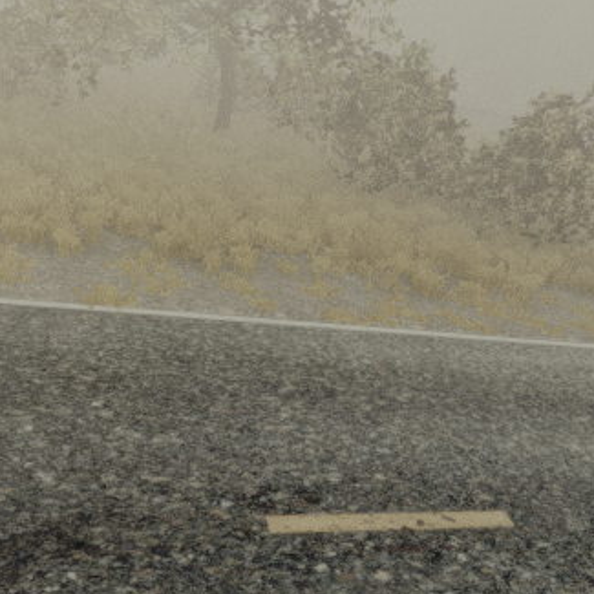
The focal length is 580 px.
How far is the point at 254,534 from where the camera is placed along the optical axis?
4240mm

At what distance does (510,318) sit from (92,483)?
8155 millimetres

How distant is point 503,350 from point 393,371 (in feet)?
7.66

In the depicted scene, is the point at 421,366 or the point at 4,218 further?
the point at 4,218

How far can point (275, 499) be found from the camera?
4.63 meters

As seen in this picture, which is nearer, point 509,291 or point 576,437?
point 576,437

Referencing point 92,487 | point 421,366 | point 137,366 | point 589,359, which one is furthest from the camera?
point 589,359

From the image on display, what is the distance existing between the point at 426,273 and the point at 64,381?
7373mm

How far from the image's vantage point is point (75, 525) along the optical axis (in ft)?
12.8

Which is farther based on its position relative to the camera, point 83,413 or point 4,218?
point 4,218

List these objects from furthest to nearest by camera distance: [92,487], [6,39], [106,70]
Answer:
[106,70] → [6,39] → [92,487]

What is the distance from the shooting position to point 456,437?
20.1 ft

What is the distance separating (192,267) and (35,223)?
2442mm

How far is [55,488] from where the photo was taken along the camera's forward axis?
415 cm

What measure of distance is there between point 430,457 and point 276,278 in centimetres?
467

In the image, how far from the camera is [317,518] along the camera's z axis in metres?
4.56

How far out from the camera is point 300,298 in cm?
915

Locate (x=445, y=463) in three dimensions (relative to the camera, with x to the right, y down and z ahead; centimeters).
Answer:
(141, 163, 567)

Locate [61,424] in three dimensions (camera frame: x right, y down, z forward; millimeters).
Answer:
(-2040, 1114, 4816)

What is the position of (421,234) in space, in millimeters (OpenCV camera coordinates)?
(2691, -1304, 13354)

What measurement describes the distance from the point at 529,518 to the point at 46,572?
404 cm

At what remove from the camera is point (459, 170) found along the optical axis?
16179mm

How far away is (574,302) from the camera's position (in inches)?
477
